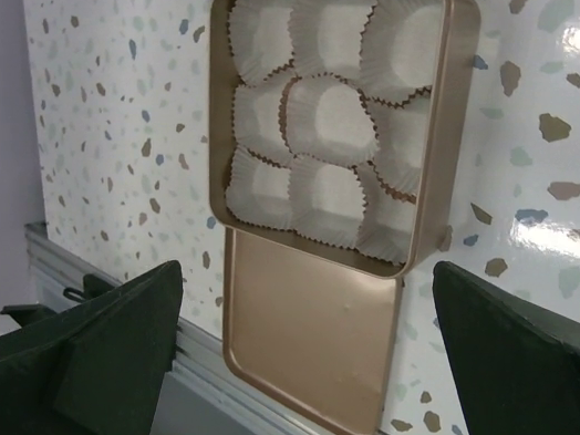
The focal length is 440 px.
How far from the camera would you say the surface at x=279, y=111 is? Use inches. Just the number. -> 13.4
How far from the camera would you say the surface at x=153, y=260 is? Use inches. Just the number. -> 21.6
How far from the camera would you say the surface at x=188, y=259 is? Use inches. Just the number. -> 19.7
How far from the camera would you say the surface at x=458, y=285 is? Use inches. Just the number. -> 4.8
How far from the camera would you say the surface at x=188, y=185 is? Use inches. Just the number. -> 18.6
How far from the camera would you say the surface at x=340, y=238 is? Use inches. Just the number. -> 13.5
